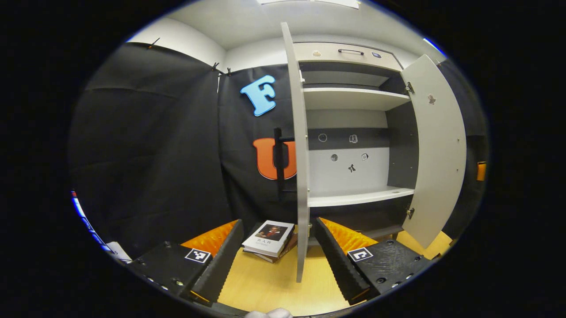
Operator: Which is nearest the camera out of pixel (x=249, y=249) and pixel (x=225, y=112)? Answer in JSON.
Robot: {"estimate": "pixel (x=249, y=249)"}
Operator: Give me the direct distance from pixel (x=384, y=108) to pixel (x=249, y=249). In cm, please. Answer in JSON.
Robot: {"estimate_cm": 93.1}
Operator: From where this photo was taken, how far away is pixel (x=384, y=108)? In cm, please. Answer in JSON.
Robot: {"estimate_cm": 48.8}
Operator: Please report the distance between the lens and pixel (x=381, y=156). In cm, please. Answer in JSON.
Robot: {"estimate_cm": 59.2}
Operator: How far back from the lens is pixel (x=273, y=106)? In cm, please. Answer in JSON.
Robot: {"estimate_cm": 85.0}
